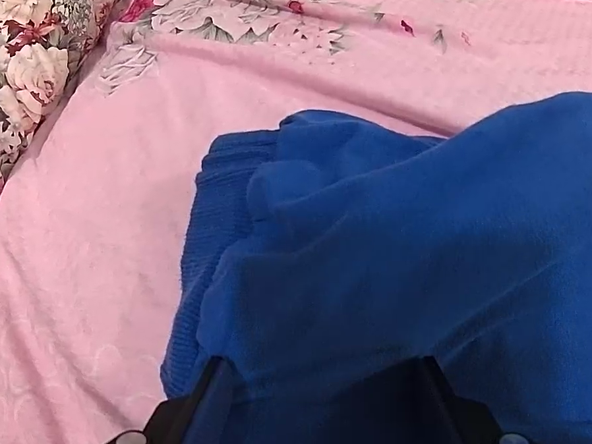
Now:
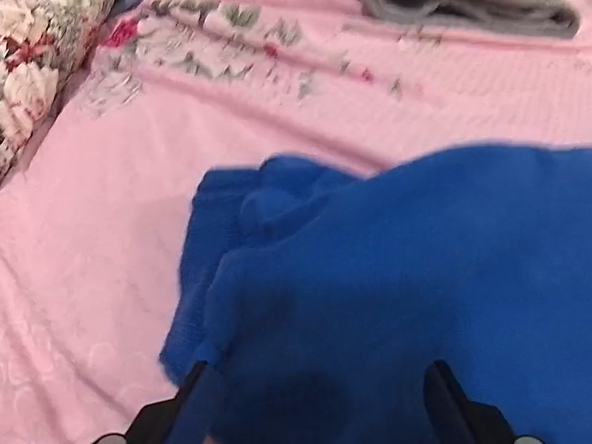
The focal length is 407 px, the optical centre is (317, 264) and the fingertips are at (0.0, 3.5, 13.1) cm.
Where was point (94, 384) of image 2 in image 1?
[97, 393]
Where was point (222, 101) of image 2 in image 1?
[244, 64]
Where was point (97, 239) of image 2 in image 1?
[107, 226]
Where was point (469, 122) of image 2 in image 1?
[525, 74]
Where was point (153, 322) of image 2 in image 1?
[162, 318]
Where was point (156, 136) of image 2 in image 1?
[173, 108]
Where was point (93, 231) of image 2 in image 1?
[102, 217]
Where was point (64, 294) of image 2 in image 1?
[71, 289]
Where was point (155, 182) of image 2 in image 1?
[170, 158]
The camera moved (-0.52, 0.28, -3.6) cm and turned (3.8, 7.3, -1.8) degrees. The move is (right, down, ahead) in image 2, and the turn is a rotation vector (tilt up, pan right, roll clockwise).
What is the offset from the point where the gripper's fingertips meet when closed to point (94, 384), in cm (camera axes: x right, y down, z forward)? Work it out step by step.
Same point in image 1: (97, 393)
Lens distortion: noticeable, but triangulation still works here
With the camera's turn undone = (97, 393) rotated by (-3.8, -7.3, 1.8) degrees = (13, 427)
Disparity in x = 13 - 94 = -81 px
Pixels from centre = 13 - 317 = -304 px
Depth = (focal length * move right - pixels from centre * move ahead) / disparity = (407 * (-0.52) - (-304) * (-3.6)) / (-81) = (-211.64 - 1094.4) / (-81) = -1306.04 / (-81) = 16.1 cm
Right of the camera ≈ -10.3 cm
Down from the camera ≈ 5.5 cm
From the fingertips = (right, down, depth) - fingertips = (-10.3, 5.5, 16.1) - (0.0, 3.5, 13.1) = (-10.3, 2.0, 3.0) cm
Between the fingers? no
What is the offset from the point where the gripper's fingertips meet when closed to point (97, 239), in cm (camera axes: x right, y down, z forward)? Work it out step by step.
Same point in image 1: (107, 226)
Lens distortion: noticeable, but triangulation still works here
With the camera's turn undone = (107, 226) rotated by (-3.8, -7.3, 1.8) degrees = (39, 243)
Disparity in x = 39 - 97 = -58 px
Pixels from centre = 39 - 317 = -278 px
Depth = (focal length * move right - pixels from centre * move ahead) / disparity = (407 * (-0.52) - (-278) * (-3.6)) / (-58) = (-211.64 - 1000.8) / (-58) = -1212.44 / (-58) = 20.9 cm
Right of the camera ≈ -12.6 cm
Down from the camera ≈ -1.4 cm
From the fingertips = (right, down, depth) - fingertips = (-12.6, -1.4, 20.9) - (0.0, 3.5, 13.1) = (-12.6, -4.9, 7.8) cm
Between the fingers? no
